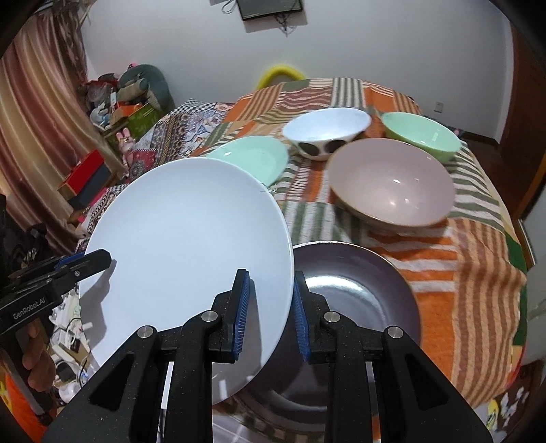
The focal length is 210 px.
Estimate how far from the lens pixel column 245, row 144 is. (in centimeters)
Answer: 39.7
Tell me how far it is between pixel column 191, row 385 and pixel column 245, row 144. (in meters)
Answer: 0.411
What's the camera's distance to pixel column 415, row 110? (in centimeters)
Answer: 48.9
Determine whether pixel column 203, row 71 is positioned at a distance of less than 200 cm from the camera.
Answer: Yes
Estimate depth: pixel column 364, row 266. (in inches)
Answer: 7.5
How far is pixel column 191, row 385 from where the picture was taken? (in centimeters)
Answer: 4.3
